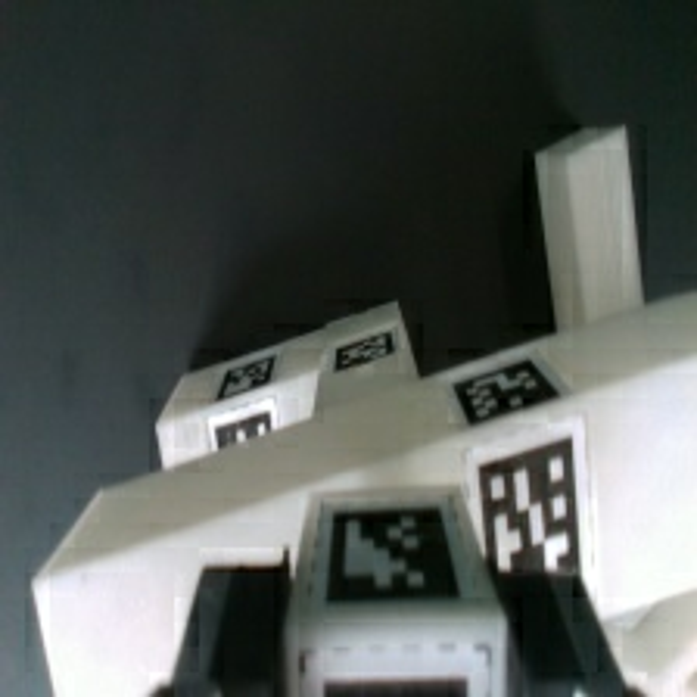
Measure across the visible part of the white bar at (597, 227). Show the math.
Physical span ≈ 3.1 cm
Opposite edges: (543, 233), (636, 223)
Apparent span = √((636 - 543)² + (233 - 223)²) = 94 px
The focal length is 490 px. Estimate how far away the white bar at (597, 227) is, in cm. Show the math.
Distance = focal length · physical span / apparent span = 490 · 3.1 / 94 = 16.2 cm
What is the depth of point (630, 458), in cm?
10.0
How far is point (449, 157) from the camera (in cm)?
18.8
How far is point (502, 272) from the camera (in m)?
0.193
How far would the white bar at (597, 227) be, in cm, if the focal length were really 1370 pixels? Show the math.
Distance = focal length · physical span / apparent span = 1370 · 3.1 / 94 = 45.2 cm
